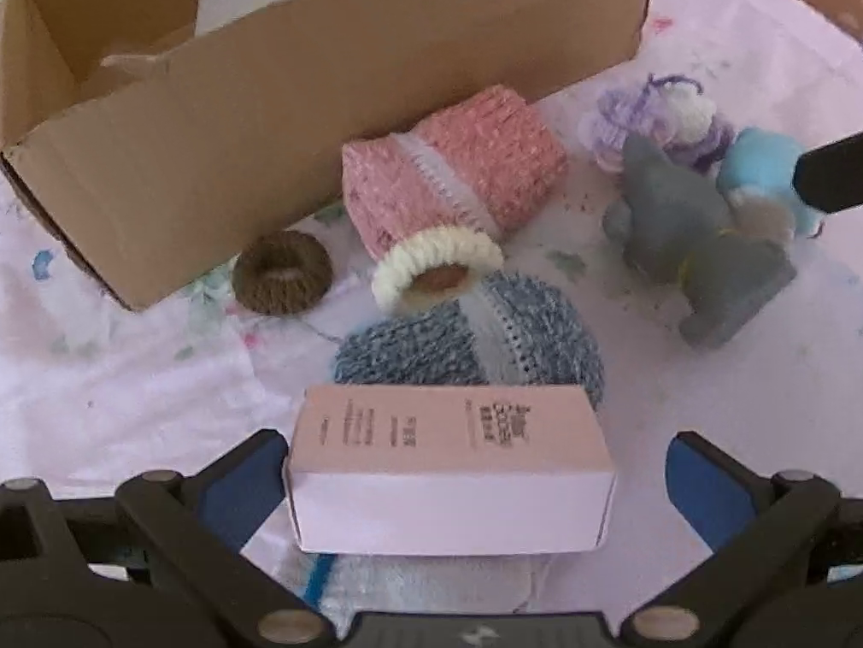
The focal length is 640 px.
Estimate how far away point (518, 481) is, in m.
0.137
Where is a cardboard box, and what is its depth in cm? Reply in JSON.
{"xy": [160, 173], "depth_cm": 20.6}
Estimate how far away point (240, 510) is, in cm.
11.0
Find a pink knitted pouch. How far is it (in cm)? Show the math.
Position in the image: (483, 162)
Opposite edges: (351, 219), (556, 140)
Size in the image = √((556 - 351)² + (219 - 140)²) = 220 px
True size ≈ 8.8 cm
Distance from the camera = focal length × true size / size in the image = 640 × 8.8 / 220 = 25.6 cm
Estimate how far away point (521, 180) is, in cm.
24.3
